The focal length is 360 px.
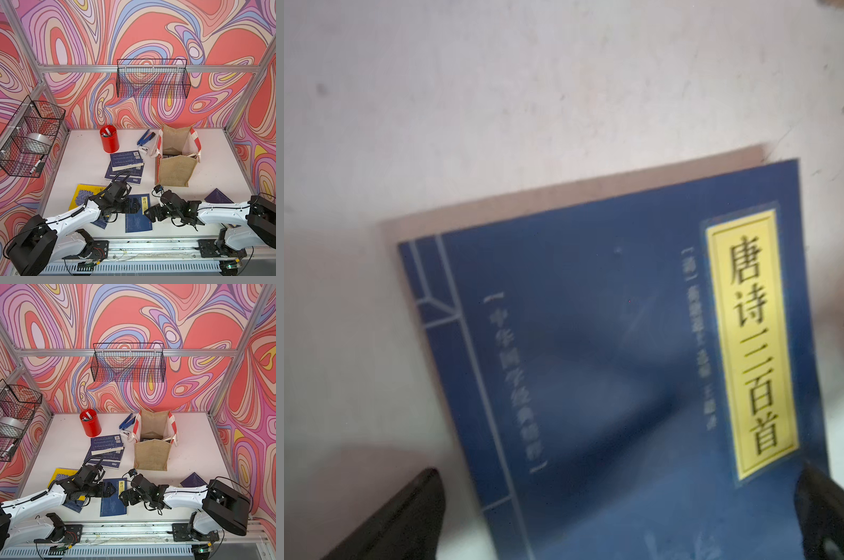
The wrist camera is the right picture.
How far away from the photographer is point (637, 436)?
12.2 centimetres

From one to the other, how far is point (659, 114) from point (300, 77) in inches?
3.44

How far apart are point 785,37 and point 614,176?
88mm

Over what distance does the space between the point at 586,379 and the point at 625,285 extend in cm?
3.1

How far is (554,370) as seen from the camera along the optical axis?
0.109m

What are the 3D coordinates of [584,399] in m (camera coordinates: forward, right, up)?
(0.113, 0.007, -0.036)

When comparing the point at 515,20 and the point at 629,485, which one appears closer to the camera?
the point at 515,20

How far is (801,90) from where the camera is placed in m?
0.128

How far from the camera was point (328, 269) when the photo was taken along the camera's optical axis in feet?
0.290

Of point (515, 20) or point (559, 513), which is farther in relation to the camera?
point (559, 513)

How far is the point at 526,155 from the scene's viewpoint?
0.320ft

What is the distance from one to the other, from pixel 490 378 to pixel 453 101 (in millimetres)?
67

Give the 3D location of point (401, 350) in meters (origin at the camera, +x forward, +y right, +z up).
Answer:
(0.095, -0.040, -0.016)

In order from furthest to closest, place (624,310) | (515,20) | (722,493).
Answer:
(722,493)
(624,310)
(515,20)

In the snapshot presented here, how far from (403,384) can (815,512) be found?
0.342 feet

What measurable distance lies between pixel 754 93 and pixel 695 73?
27mm

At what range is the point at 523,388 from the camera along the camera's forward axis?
107 mm

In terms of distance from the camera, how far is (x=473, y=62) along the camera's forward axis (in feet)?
0.299

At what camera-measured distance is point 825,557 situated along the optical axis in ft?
0.240

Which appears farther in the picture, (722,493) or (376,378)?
(722,493)

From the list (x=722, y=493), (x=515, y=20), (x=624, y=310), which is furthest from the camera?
(x=722, y=493)

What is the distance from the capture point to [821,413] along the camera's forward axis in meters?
0.150

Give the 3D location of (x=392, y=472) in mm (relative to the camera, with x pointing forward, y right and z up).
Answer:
(98, -43, -46)
